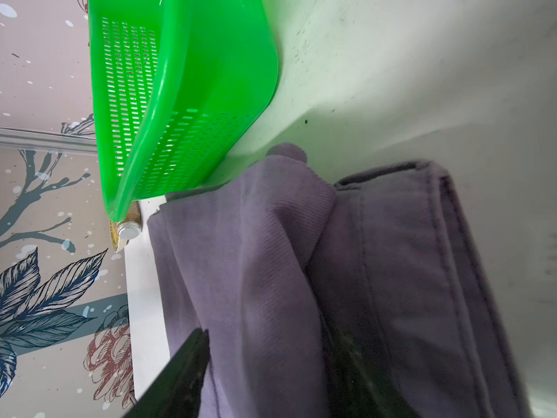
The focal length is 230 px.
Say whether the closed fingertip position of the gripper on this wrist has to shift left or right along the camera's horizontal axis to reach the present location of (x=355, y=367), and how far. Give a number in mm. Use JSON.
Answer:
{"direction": "right", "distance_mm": 27}

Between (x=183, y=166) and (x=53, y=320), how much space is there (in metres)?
0.726

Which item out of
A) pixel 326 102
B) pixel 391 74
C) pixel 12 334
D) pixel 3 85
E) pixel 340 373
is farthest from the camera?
pixel 12 334

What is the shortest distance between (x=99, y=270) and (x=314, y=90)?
829mm

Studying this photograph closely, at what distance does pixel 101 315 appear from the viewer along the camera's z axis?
68.0 cm

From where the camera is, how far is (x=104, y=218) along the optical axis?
2.422 ft

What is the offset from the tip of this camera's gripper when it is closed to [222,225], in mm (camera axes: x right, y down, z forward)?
(-35, -40, 60)

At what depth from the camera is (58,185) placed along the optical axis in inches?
26.73

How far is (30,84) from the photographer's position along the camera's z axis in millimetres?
519

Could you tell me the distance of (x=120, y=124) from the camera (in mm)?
294

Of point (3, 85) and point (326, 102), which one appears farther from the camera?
point (3, 85)

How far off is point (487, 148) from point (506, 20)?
45 mm

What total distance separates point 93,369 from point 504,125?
93.9cm

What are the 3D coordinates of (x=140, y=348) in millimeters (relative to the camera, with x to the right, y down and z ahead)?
(-339, 319, 563)

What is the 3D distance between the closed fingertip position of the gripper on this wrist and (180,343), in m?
0.192

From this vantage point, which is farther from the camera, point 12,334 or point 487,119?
point 12,334

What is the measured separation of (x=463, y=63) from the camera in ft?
0.335

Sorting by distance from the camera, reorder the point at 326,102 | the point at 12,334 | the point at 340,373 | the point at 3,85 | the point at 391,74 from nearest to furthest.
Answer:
1. the point at 340,373
2. the point at 391,74
3. the point at 326,102
4. the point at 3,85
5. the point at 12,334

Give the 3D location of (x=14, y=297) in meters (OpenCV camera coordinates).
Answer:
(-0.677, 0.211, 0.574)

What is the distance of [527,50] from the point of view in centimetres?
8.9

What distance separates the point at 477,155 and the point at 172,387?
13.6 cm

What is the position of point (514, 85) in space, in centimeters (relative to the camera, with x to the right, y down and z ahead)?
(9.0, -4.4, 9.2)

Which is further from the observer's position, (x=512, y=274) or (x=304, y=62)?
(x=304, y=62)

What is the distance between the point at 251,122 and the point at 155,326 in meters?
0.454

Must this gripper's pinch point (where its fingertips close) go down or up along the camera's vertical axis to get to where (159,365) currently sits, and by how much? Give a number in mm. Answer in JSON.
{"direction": "down", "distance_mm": 240}

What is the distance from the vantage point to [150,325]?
1.630ft

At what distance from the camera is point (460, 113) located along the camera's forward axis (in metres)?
0.104
